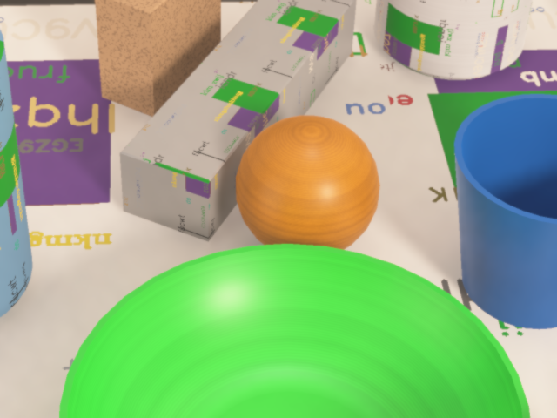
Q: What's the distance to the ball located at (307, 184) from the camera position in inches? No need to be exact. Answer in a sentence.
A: The estimated depth of the ball located at (307, 184) from the camera is 22 inches.
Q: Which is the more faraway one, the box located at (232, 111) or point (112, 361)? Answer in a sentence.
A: Seen from the camera, of the box located at (232, 111) and point (112, 361) the further one is the box located at (232, 111).
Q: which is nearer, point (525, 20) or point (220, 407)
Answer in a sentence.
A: Measured from the camera, the closer of point (525, 20) and point (220, 407) is point (220, 407).
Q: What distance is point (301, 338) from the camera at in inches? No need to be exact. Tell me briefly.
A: The range from the camera to point (301, 338) is 22 inches.
